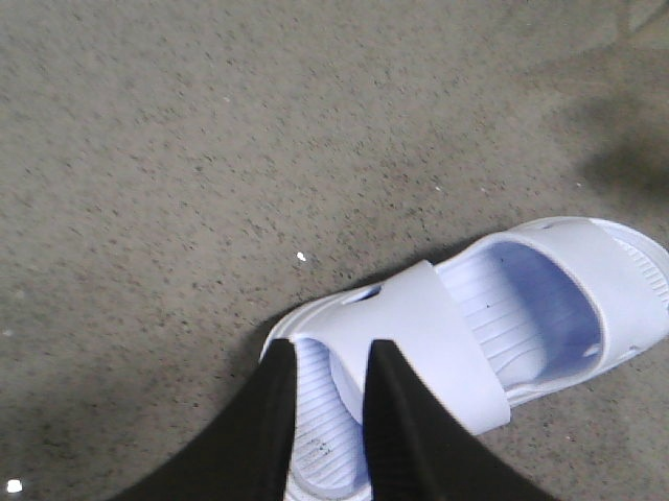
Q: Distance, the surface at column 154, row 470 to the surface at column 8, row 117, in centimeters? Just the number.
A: 29.7
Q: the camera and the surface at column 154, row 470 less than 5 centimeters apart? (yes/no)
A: no
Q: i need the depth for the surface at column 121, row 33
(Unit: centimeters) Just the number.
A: 35.2
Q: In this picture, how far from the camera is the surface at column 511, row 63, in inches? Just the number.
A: 20.9
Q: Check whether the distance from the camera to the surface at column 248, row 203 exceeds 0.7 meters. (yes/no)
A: no
